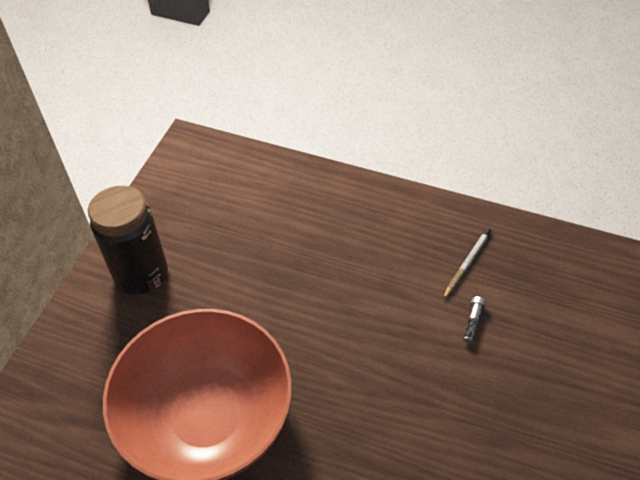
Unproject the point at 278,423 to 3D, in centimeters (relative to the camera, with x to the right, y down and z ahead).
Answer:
(-3.8, 17.0, 64.8)

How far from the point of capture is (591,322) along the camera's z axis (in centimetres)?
75.6

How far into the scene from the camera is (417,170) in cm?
177.9

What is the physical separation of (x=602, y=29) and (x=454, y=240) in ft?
5.271

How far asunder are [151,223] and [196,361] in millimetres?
148

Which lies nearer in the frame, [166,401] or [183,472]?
[183,472]

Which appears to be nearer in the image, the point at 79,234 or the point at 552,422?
the point at 552,422

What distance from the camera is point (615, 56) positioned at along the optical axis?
2.046m

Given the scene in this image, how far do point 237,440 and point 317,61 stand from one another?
1.535m

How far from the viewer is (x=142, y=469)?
0.601m

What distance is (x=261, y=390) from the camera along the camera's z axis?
2.278 feet

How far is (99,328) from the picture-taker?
751 millimetres

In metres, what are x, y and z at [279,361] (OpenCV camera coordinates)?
(-0.039, 0.117, 0.677)

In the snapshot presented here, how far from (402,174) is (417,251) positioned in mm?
980

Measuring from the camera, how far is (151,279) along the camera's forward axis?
758 mm

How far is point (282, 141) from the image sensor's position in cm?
184.0

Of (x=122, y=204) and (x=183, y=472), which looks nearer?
(x=183, y=472)

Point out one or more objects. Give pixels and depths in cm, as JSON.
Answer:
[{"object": "pencil", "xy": [468, 261], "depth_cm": 79.5}, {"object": "bowl", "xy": [197, 396], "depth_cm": 70.1}]
